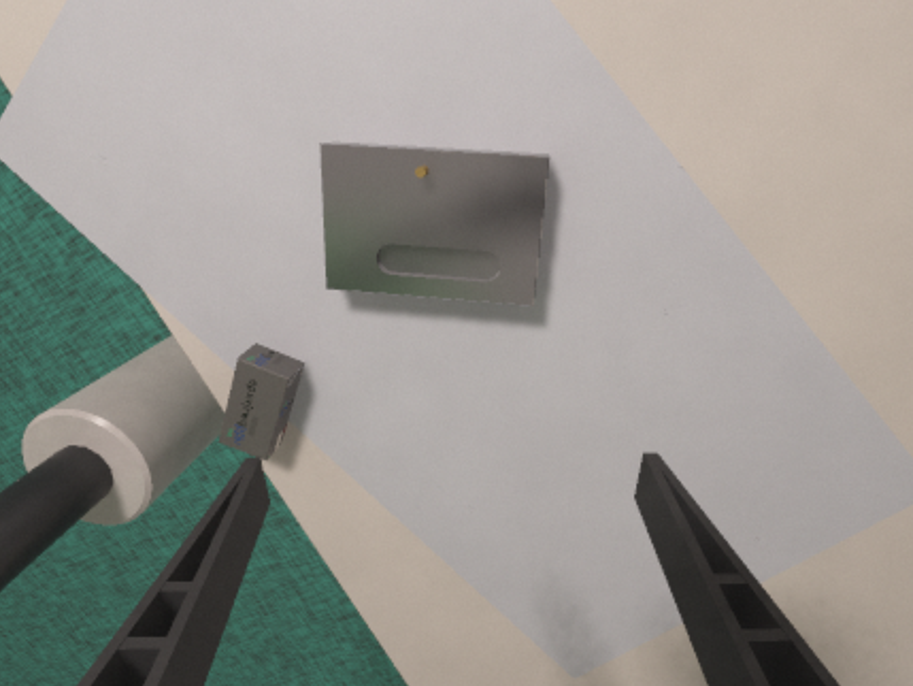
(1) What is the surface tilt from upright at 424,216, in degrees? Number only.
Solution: 90
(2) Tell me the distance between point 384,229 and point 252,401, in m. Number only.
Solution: 0.13
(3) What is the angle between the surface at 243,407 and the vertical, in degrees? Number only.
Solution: 90
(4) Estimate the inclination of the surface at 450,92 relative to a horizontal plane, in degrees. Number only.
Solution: 0
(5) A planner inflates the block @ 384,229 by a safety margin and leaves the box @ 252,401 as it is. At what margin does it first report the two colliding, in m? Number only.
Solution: 0.06
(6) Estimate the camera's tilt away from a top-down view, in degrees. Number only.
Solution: 22
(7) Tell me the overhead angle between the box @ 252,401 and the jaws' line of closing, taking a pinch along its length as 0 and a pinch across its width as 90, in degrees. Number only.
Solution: 69
